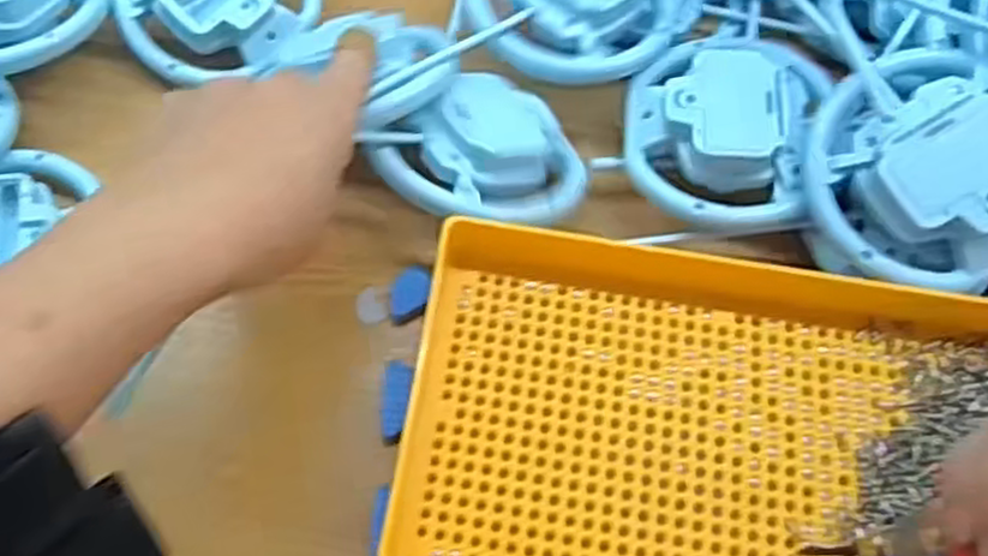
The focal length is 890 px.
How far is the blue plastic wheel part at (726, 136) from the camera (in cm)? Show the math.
Endpoints: (625, 94), (828, 94)
Actual size ≈ 9.2 cm
Size in pixels = 828 − 625 = 203 px
Distance = focal length × actual size ÷ size in pixels = 890 × 9.2 ÷ 203 = 40.3 cm
